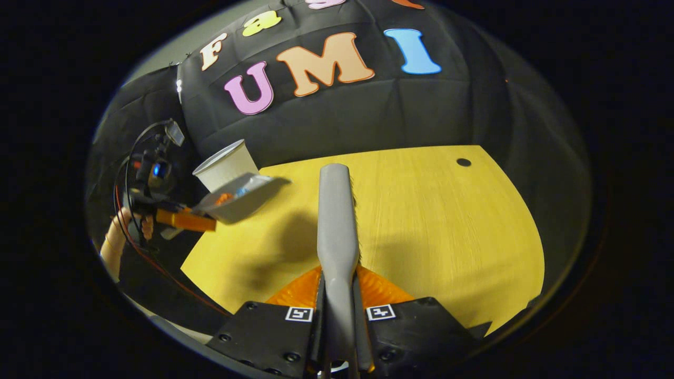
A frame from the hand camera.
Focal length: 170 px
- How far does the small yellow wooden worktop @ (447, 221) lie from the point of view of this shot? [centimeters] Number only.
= 27.2
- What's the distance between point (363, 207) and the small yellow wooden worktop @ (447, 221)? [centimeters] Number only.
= 18.5
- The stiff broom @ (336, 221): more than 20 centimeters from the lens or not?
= Nope.
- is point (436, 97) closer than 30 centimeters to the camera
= Nope.
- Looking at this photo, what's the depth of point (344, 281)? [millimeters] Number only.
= 97
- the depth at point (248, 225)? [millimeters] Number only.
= 422
